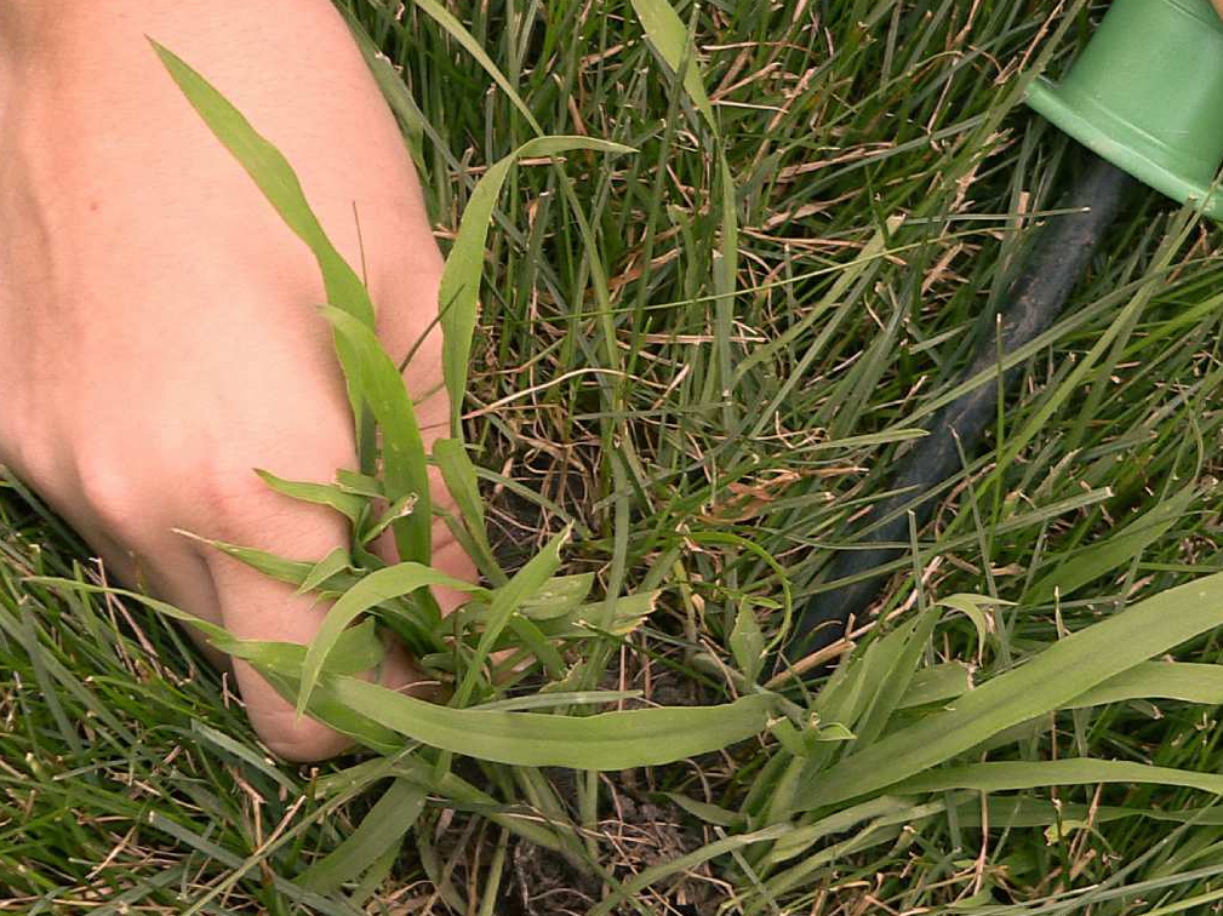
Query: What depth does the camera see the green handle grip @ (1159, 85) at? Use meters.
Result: 0.506 meters.
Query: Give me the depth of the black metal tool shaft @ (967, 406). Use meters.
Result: 0.509 meters.
